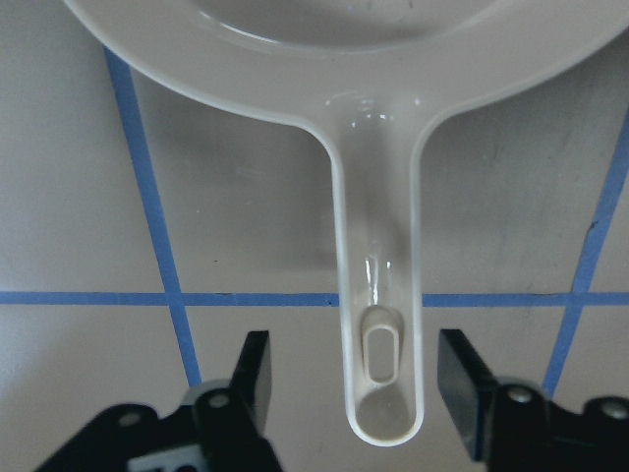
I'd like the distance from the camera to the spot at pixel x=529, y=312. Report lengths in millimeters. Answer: approximately 273 mm
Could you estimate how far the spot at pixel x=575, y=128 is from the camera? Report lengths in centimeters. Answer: approximately 21.6 cm
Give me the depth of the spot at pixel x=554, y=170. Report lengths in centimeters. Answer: approximately 22.7 cm
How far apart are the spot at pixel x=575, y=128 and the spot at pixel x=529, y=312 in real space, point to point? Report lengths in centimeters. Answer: approximately 11.2 cm
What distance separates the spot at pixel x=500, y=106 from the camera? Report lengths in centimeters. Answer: approximately 21.2 cm
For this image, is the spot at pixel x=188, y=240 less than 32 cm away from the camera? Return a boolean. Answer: true
